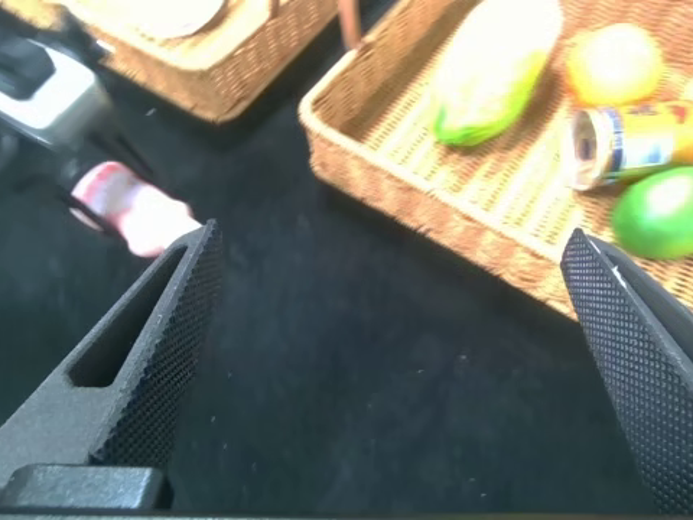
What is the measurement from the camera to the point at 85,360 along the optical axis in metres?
0.084

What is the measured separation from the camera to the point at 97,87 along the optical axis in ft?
0.811

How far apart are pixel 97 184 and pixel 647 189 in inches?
16.09

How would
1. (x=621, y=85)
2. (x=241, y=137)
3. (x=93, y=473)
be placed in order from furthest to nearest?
(x=241, y=137)
(x=621, y=85)
(x=93, y=473)

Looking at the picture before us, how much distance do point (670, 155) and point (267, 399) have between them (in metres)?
0.352

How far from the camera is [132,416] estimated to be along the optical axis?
78mm

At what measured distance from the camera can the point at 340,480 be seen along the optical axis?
316 mm

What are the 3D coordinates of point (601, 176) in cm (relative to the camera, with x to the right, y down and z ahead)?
(19.7, -6.4, 35.6)

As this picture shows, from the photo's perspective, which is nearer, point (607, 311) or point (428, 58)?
point (607, 311)

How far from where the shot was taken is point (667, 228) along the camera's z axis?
321 mm

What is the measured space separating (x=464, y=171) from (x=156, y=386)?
1.212ft

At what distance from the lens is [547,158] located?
0.414 meters

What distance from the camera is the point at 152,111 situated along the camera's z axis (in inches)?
19.11

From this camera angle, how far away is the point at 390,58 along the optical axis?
44.8 cm

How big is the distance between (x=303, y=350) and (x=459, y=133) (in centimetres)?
21.9

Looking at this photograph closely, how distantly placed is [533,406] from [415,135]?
254mm

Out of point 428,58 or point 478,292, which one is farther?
point 428,58

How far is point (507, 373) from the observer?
0.341 metres

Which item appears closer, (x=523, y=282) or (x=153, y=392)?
(x=153, y=392)

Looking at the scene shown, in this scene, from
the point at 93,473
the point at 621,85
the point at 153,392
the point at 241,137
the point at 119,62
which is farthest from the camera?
the point at 119,62

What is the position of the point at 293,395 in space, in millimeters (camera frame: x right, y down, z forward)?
(-39, 99, 345)

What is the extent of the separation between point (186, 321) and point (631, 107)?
0.379m

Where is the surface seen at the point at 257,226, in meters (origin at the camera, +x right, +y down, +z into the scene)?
(-0.077, -0.030, 0.414)
